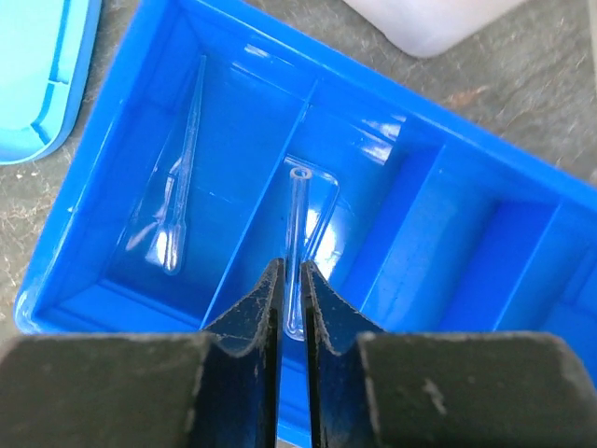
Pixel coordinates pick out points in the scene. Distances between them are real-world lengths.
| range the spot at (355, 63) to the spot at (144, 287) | 21 cm. |
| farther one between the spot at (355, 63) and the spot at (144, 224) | The spot at (144, 224). |
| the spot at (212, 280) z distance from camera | 27 cm. |
